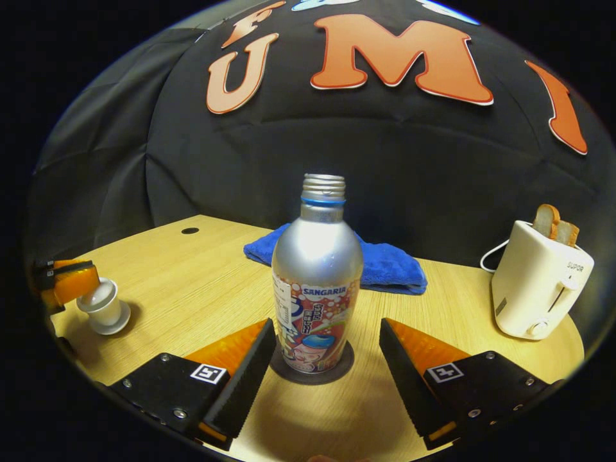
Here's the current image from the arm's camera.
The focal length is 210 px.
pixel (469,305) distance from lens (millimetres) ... 254
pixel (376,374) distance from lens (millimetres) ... 160
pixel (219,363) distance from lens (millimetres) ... 81
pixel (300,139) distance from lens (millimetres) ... 410
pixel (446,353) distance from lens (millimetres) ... 75
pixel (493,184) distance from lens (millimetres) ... 263
